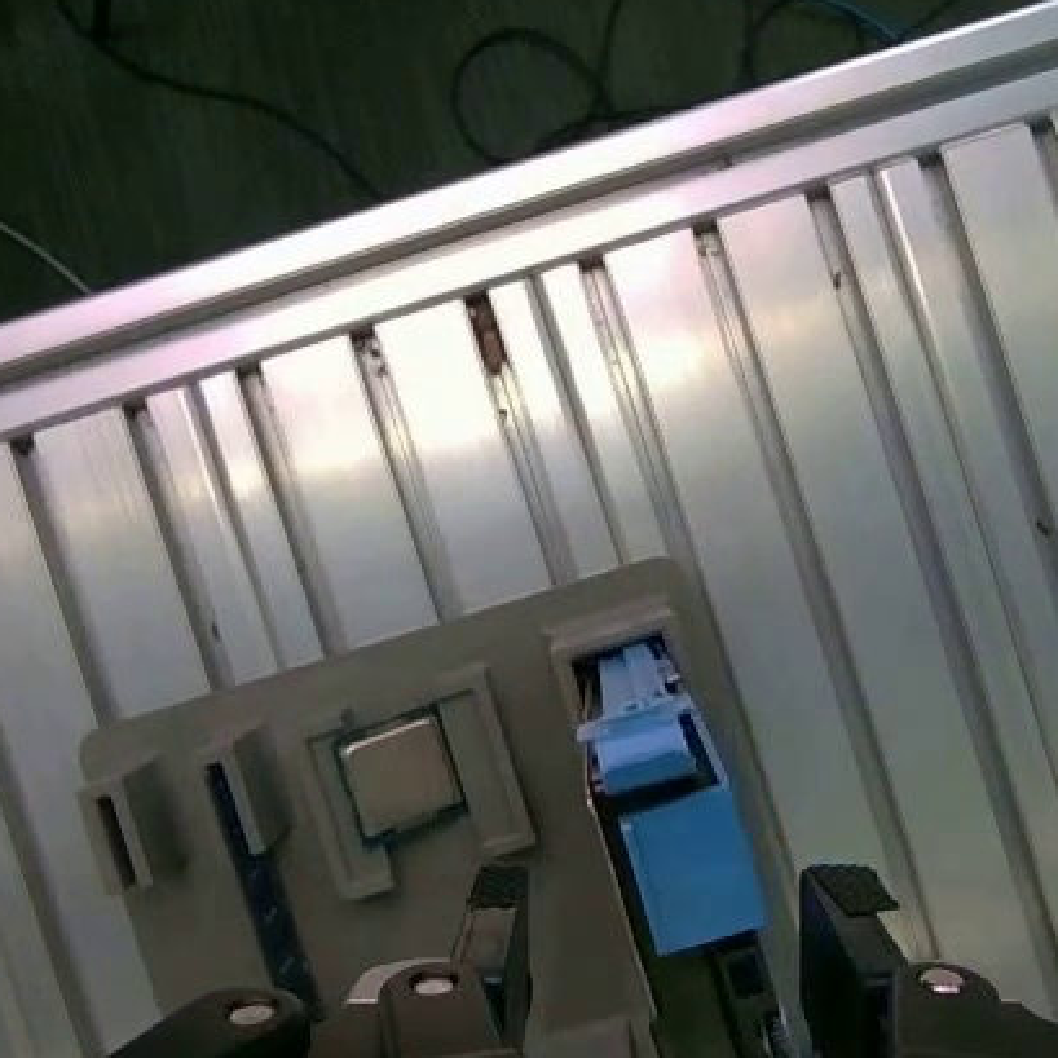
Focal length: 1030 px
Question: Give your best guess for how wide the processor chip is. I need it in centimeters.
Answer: 3.2 cm

